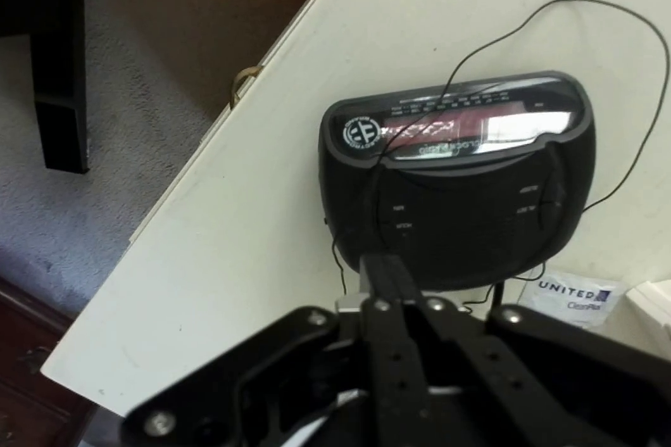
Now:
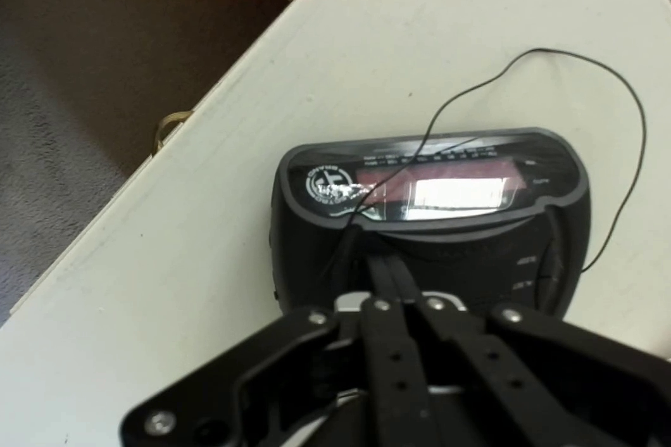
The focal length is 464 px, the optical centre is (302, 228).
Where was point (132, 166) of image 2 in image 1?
[215, 112]
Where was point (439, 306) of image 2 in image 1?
on the gripper
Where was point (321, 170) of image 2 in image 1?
[356, 121]
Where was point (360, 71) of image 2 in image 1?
[389, 33]
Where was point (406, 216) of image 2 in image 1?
[423, 155]
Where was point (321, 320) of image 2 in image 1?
on the gripper
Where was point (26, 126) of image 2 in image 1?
[125, 80]
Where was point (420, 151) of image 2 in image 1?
[441, 100]
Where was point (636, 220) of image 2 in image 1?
[662, 148]
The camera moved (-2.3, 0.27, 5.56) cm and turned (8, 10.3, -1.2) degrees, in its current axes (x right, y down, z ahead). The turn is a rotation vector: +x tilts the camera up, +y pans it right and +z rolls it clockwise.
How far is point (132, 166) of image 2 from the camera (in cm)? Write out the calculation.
Same point in image 1: (215, 112)
Lens distortion: small
With the camera's turn undone = (215, 112) rotated by (-8, -10.3, 1.2) degrees = (130, 172)
Parallax in y = 172 - 166 = 6 px, too small to triangulate
Estimated depth: about 84.4 cm
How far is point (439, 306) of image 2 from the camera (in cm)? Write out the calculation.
Same point in image 1: it moves with the camera, so can't triangulate
Estimated depth: about 12.7 cm
